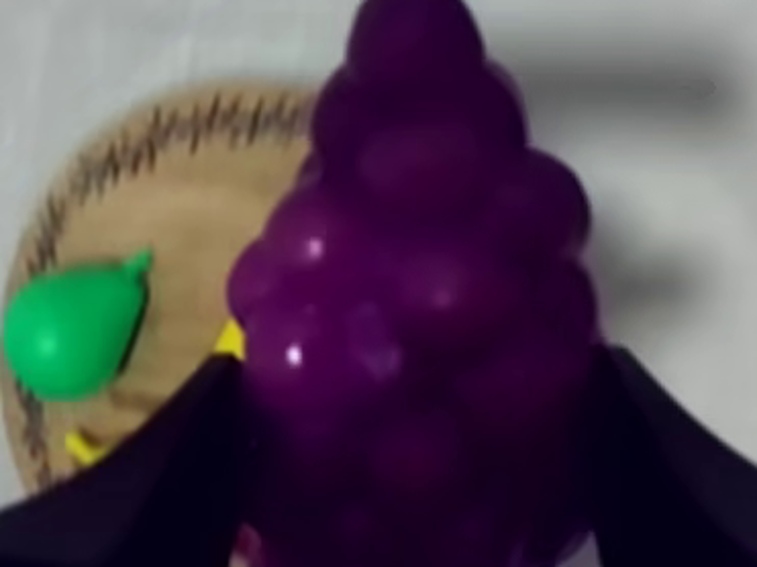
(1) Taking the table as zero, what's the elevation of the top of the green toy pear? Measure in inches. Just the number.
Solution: 2.3
